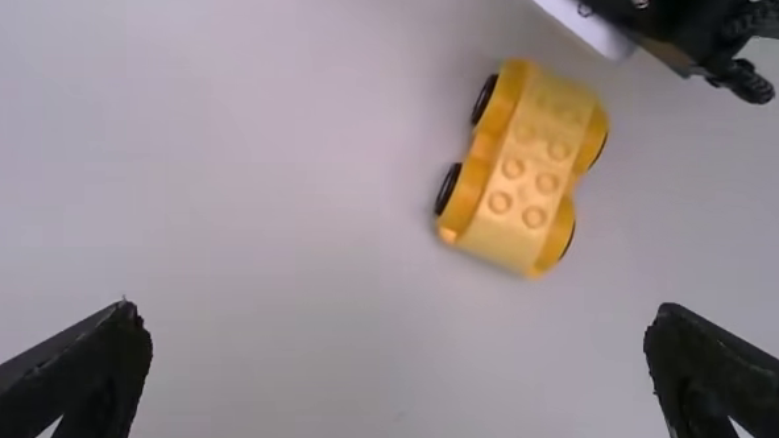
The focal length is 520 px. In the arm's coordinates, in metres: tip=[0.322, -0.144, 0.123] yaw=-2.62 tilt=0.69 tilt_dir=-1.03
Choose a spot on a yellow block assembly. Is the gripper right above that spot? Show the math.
Yellow block assembly: pixel (504, 206)
Going straight down, the gripper lands at: (397, 292)
Error right in the picture ≈ 0.047 m
Error up in the picture ≈ 0.038 m
Picture right, in the arm's axes = (cos(yaw), sin(yaw)) = (cos(-2.62), sin(-2.62)) = (-0.867, -0.498)
Picture up, in the arm's axes = (-sin(yaw), cos(yaw)) = (0.498, -0.867)
Move = error right × picture right + error up × picture up = 0.047 × (-0.867, -0.498) + 0.038 × (0.498, -0.867) = (-0.022, -0.056) m
New position = tip + move = (0.322, -0.144) + (-0.022, -0.056) = (0.300, -0.200) m
Length of the move = √((-0.022)² + (-0.056)²) = 0.060 m
Lined up (within 0.02 m)? 0.060 ≥ 0.02, so no
